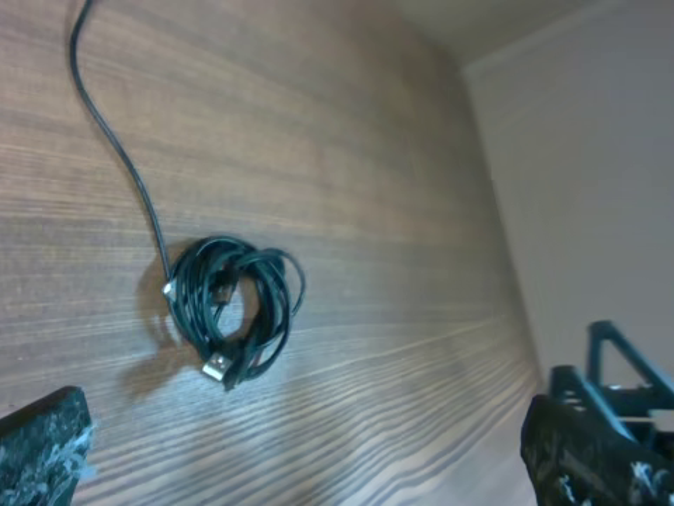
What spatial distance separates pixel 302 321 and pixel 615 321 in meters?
0.67

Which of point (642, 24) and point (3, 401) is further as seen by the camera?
point (642, 24)

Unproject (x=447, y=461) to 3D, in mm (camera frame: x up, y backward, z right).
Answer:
(-234, -515, 123)

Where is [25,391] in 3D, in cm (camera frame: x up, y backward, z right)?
(-6.6, -20.9, -14.9)

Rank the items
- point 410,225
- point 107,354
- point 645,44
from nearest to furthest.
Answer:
point 107,354, point 410,225, point 645,44

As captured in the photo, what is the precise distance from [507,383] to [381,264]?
36.4 centimetres

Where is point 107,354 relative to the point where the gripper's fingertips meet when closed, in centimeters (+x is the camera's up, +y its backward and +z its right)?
(-2.2, -14.9, -12.1)

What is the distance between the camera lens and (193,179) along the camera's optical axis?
12.71 inches

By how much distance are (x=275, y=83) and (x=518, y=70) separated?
647mm

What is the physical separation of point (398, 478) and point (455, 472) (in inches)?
4.93

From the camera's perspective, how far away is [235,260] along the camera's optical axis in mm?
310

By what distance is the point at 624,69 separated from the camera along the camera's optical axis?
2.620ft

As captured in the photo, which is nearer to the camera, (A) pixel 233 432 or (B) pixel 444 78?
(A) pixel 233 432

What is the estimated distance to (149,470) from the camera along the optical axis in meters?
0.25

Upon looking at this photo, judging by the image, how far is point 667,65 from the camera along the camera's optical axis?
0.77 meters

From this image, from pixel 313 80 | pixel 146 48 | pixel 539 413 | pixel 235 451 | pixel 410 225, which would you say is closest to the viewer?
pixel 539 413

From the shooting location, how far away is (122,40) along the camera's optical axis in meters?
0.30

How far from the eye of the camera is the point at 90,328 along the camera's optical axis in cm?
24.0

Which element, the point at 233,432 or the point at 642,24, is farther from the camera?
the point at 642,24

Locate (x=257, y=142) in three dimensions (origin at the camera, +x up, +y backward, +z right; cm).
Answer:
(9.5, -38.9, -6.9)

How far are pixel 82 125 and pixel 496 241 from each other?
2.436ft

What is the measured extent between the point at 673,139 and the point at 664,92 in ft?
0.26

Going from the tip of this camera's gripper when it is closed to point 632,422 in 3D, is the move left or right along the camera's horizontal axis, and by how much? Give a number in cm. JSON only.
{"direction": "right", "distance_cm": 23.2}

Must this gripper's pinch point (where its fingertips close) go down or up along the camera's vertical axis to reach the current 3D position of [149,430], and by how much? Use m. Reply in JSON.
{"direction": "down", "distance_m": 0.067}

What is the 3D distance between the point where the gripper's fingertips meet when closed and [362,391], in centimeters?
34.0

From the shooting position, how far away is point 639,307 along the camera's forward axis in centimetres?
78.7

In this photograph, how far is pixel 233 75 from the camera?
38.5 centimetres
